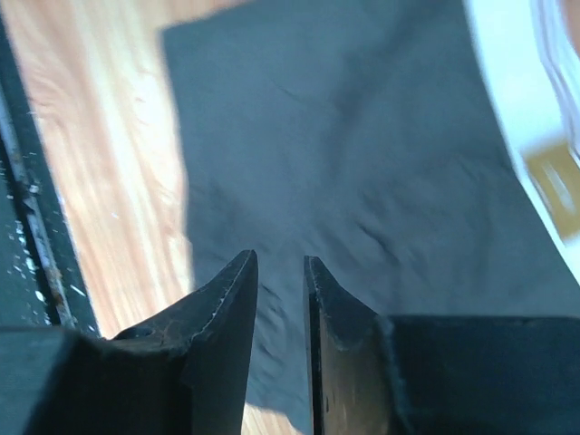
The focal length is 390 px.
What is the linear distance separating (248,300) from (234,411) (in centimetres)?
3.9

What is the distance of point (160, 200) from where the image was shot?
0.26 meters

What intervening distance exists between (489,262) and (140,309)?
0.22m

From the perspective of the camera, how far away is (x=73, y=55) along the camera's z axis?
0.850ft

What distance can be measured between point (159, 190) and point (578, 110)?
0.813 ft

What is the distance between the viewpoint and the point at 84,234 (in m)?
0.27

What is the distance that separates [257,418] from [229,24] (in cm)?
25.1

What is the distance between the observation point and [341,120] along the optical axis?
22.8 centimetres

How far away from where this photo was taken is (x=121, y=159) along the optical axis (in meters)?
0.26

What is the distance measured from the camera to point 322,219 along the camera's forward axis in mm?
236

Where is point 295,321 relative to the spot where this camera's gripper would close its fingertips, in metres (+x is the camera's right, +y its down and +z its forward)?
(0.008, 0.048, 0.095)

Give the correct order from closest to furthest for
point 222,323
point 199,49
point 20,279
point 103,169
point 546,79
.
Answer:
point 222,323 < point 546,79 < point 199,49 < point 103,169 < point 20,279

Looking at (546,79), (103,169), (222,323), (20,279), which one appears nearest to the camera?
(222,323)

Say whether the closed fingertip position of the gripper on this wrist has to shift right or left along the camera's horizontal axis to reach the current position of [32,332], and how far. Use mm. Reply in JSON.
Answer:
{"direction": "left", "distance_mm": 18}

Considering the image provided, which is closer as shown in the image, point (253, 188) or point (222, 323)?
point (222, 323)

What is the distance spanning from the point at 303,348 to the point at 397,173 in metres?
0.12

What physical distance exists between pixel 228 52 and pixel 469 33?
13.9 cm

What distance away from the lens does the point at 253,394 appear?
0.26 m

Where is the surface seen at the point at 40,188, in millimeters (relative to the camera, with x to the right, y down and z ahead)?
(-187, -22, 290)

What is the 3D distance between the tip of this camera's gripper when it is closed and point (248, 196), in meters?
0.10

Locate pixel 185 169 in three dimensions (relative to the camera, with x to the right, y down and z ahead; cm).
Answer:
(-6.7, -3.1, 25.0)

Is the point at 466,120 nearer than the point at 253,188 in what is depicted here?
Yes

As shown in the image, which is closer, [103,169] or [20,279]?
[103,169]

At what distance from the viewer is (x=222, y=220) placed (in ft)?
0.81

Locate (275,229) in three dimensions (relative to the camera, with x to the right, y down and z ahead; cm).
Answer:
(-0.9, 0.8, 24.2)

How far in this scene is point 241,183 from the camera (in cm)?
24.4

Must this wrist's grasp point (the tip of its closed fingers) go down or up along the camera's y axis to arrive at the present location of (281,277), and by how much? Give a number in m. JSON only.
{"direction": "down", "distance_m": 0.021}
